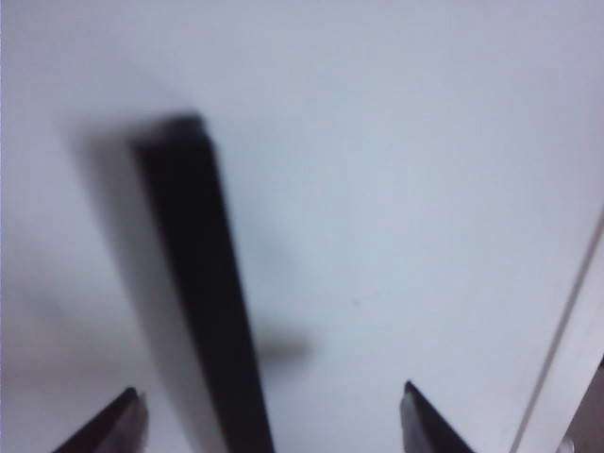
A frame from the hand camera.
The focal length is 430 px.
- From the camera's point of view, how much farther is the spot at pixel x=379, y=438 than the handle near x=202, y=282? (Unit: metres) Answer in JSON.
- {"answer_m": 0.049}
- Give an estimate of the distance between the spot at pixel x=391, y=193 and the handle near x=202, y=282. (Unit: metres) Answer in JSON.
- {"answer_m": 0.052}
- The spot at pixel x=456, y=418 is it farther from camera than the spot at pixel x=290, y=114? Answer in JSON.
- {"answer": true}
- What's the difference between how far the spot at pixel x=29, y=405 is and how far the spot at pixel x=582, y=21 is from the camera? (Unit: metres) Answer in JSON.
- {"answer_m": 0.051}
